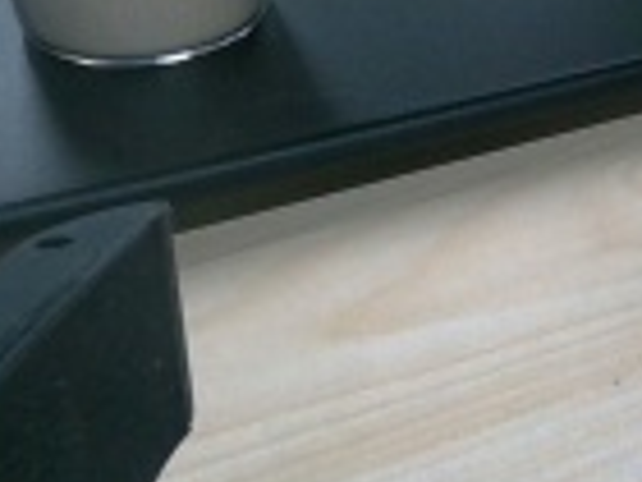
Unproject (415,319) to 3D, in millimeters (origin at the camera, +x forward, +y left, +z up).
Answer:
(189, -18, -15)

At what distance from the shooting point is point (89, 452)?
0.083 meters

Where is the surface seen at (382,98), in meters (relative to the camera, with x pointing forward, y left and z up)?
(0.229, -0.015, 0.033)

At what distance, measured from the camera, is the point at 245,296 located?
20.1 cm

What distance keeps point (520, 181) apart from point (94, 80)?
0.101m

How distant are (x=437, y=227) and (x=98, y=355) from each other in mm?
133

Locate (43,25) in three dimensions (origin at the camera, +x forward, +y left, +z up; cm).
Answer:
(24.8, 6.3, 5.1)

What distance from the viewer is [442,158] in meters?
0.227

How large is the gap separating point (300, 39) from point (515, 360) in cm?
11.1

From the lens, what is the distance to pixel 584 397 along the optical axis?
6.65 inches

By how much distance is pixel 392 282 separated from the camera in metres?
0.198

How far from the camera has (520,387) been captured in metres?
0.173

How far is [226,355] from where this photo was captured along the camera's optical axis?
0.189 m

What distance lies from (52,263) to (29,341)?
12 mm

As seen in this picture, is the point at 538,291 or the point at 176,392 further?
the point at 538,291

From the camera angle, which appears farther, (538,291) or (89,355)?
(538,291)

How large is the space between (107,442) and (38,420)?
0.010 m

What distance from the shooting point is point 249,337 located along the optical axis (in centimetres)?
19.2

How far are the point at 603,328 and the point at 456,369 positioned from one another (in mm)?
29

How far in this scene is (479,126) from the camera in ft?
0.702
